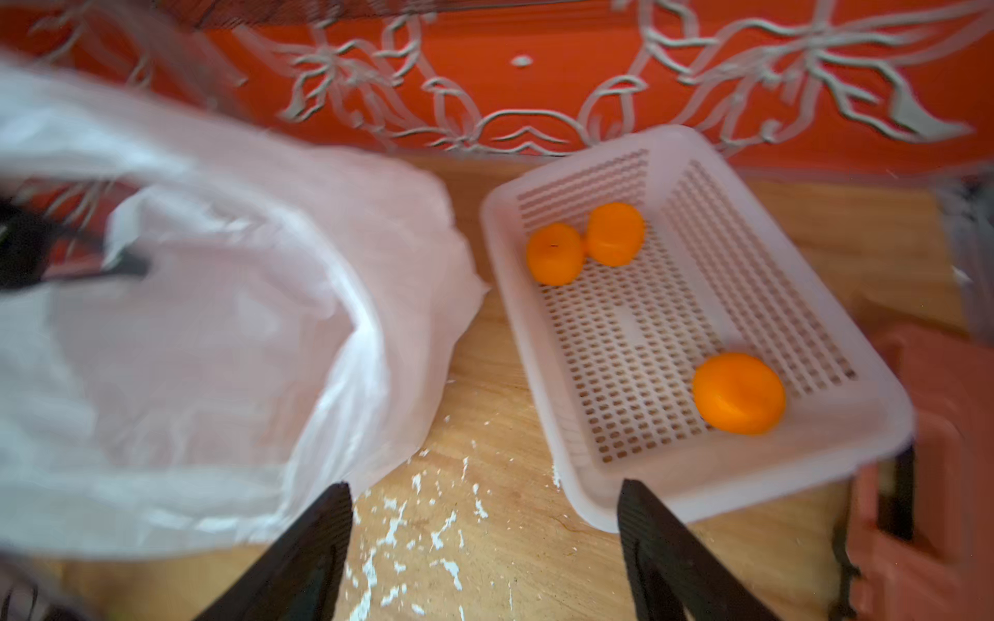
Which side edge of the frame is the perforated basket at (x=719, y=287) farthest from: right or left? left
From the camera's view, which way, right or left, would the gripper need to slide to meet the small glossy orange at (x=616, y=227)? right
